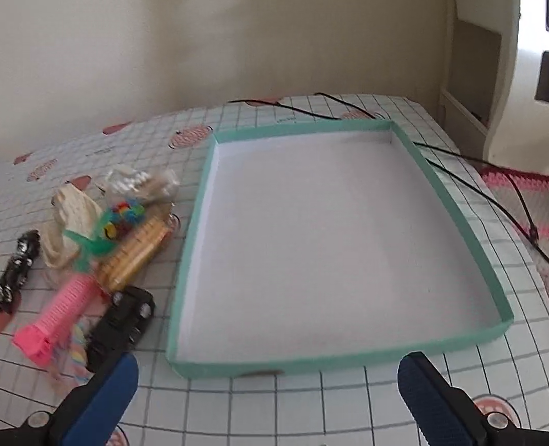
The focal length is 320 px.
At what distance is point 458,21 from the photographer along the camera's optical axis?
0.422 metres

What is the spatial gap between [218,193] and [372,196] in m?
0.157

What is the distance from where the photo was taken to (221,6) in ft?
1.553

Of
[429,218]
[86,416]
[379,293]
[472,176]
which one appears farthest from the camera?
[472,176]

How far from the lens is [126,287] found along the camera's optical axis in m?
0.219

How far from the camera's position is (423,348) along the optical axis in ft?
0.544

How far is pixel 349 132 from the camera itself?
1.244ft

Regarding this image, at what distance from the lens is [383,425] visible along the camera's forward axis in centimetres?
15.2

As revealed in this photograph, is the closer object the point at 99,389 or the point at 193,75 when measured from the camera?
the point at 99,389

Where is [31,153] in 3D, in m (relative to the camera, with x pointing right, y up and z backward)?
(-0.565, 0.183, -0.571)

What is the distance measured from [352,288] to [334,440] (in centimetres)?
11.0

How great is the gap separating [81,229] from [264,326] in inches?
7.15

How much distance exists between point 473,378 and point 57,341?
314mm

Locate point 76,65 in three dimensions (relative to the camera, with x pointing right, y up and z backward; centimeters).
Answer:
(-42.0, 35.7, -52.5)

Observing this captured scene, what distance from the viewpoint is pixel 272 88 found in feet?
1.916

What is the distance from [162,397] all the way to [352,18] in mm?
619

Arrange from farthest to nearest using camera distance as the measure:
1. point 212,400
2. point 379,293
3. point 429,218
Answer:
point 429,218 → point 379,293 → point 212,400

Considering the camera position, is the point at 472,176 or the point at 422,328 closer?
the point at 422,328

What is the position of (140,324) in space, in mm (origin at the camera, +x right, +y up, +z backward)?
(-97, -72, -205)

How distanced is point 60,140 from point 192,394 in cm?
74.1

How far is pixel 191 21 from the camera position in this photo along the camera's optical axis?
49.1 cm

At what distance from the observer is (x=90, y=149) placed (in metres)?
0.494

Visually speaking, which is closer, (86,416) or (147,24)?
(86,416)
